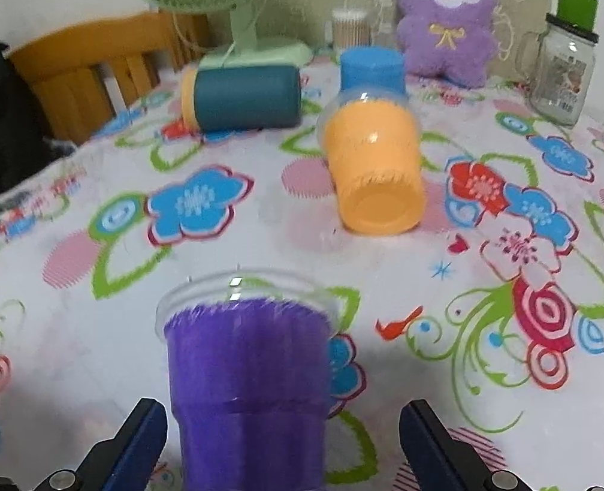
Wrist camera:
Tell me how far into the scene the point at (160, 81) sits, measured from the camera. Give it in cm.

Around 68.8 centimeters

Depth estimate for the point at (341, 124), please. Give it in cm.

Around 23.0 centimeters

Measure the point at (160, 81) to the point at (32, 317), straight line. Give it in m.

Around 0.635 meters

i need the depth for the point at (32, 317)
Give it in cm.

Around 20.7 centimeters

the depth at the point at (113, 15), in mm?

Around 577 millimeters

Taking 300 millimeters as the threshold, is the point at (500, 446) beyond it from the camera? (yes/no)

No

